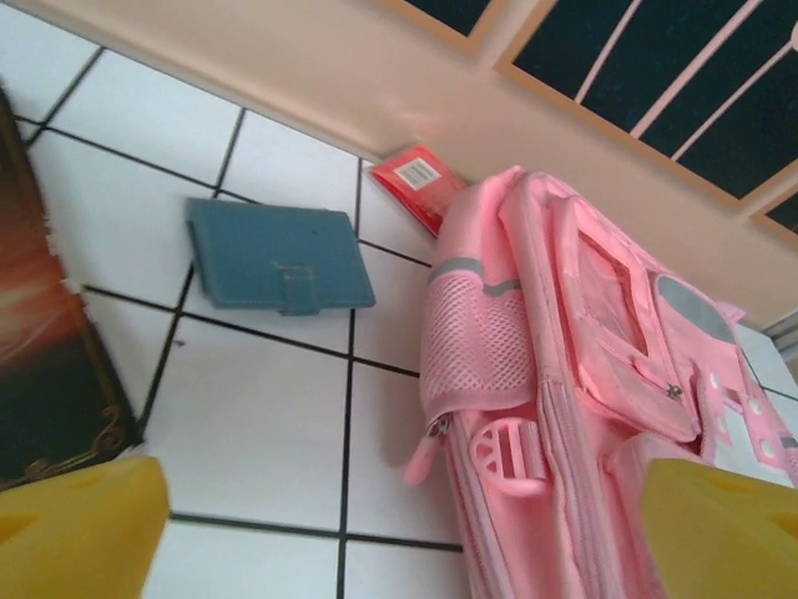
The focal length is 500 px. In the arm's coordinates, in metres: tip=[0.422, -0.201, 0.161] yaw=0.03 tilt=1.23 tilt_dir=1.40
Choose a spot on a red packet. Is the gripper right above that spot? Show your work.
Red packet: at (422, 185)
Spot straight below the gripper: below the image
Offset right in the image: about 0.093 m
Offset up in the image: about 0.314 m
Image right, in the arm's axes = (cos(yaw), sin(yaw)) = (cos(0.03), sin(0.03)) = (1.000, 0.030)
Image up, in the arm's axes = (-sin(yaw), cos(yaw)) = (-0.030, 1.000)
Move = offset right * image right + offset up * image up = 0.093 * (1.000, 0.030) + 0.314 * (-0.030, 1.000) = (0.084, 0.317) m
Target = tip + move = (0.422, -0.201) + (0.084, 0.317) = (0.506, 0.116) m
Length of the move = sqrt(0.084^2 + 0.317^2) = 0.328 m
Lined up (within 0.02 m)? 0.328 >= 0.02, so no
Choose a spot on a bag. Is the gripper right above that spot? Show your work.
Bag: at (586, 337)
Spot straight below the gripper: below the image
Offset right in the image: about 0.149 m
Offset up in the image: about 0.128 m
Image right, in the arm's axes = (cos(yaw), sin(yaw)) = (cos(0.03), sin(0.03)) = (1.000, 0.030)
Image up, in the arm's axes = (-sin(yaw), cos(yaw)) = (-0.030, 1.000)
Move = offset right * image right + offset up * image up = 0.149 * (1.000, 0.030) + 0.128 * (-0.030, 1.000) = (0.145, 0.132) m
Target = tip + move = (0.422, -0.201) + (0.145, 0.132) = (0.567, -0.069) m
Length of the move = sqrt(0.145^2 + 0.132^2) = 0.196 m
Lined up (within 0.02 m)? 0.196 >= 0.02, so no
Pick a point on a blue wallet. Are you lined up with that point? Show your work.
Blue wallet: at (281, 256)
Spot straight below the gripper: below the image
Offset right in the image: about -0.008 m
Offset up in the image: about 0.175 m
Image right, in the arm's axes = (cos(yaw), sin(yaw)) = (cos(0.03), sin(0.03)) = (1.000, 0.030)
Image up, in the arm's axes = (-sin(yaw), cos(yaw)) = (-0.030, 1.000)
Move = offset right * image right + offset up * image up = -0.008 * (1.000, 0.030) + 0.175 * (-0.030, 1.000) = (-0.013, 0.175) m
Target = tip + move = (0.422, -0.201) + (-0.013, 0.175) = (0.409, -0.026) m
Length of the move = sqrt((-0.013)^2 + 0.175^2) = 0.175 m
Lined up (within 0.02 m)? 0.175 >= 0.02, so no
